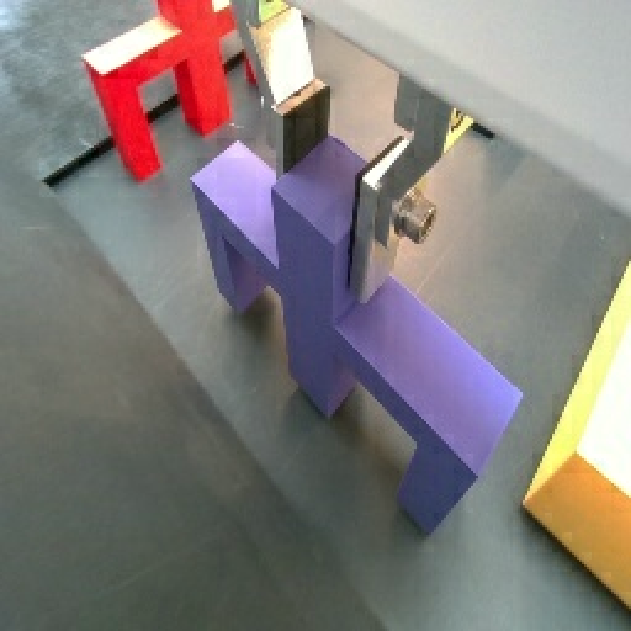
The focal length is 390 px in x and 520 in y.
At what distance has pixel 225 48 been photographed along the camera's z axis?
38.2cm

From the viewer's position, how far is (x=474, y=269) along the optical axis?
254 millimetres

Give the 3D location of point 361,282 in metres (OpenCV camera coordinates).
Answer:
(0.019, -0.010, 0.140)

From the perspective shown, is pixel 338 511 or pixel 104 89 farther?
pixel 104 89

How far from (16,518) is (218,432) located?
90 mm

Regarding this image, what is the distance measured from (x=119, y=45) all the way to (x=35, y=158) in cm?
9.8

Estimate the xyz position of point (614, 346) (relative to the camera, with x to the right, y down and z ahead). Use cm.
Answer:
(13.5, 0.9, 16.8)

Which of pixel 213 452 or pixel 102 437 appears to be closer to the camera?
pixel 102 437

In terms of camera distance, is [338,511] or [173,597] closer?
[173,597]

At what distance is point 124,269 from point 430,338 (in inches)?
8.20

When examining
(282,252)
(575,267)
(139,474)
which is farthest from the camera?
(575,267)

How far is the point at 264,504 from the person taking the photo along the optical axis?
0.167 metres

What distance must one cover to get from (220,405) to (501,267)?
0.192 meters

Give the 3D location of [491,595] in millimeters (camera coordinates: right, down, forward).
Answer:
(81, 92, 168)

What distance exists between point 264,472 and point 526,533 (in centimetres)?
12.6

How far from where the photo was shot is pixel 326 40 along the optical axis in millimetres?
403

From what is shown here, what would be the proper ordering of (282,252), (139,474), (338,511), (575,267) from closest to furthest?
(139,474) → (282,252) → (338,511) → (575,267)

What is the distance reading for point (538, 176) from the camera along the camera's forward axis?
295 millimetres

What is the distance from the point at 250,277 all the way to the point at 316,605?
0.464ft

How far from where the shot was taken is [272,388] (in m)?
0.219

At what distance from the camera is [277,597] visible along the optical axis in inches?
5.29

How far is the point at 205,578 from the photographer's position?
0.124m

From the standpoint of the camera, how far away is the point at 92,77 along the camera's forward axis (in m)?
0.269
